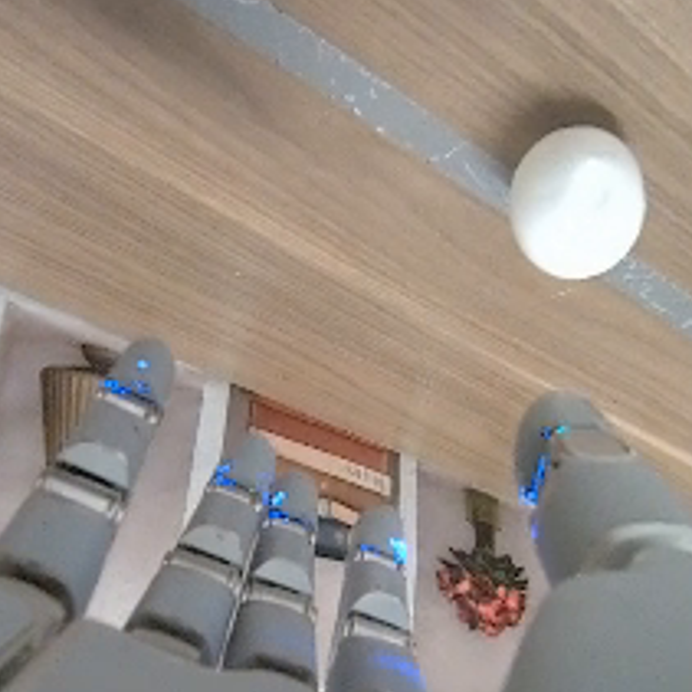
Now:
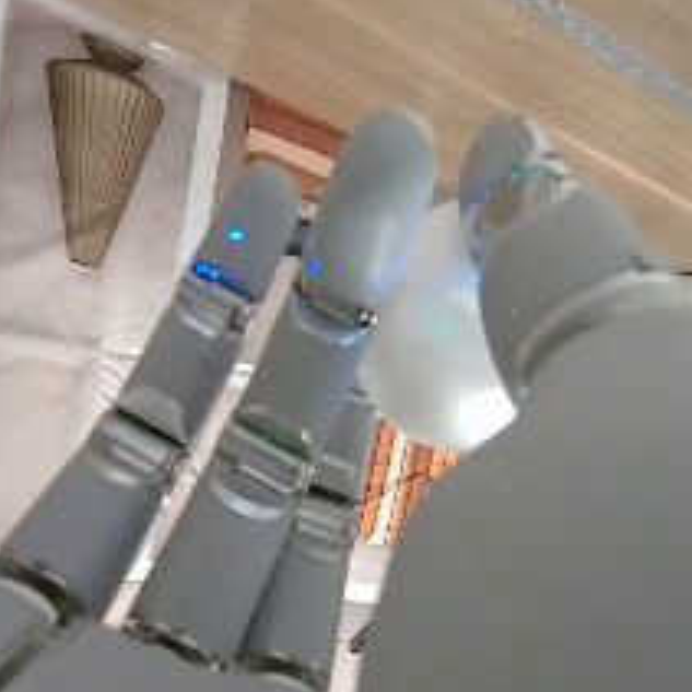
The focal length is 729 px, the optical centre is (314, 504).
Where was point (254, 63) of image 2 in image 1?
[259, 363]
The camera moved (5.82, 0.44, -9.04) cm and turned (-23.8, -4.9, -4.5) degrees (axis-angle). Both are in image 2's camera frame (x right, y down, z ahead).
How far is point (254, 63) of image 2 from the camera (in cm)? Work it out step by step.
Same point in image 1: (259, 363)
Lens distortion: small, but non-square pixels can throw off triangulation
Depth: about 48.7 cm
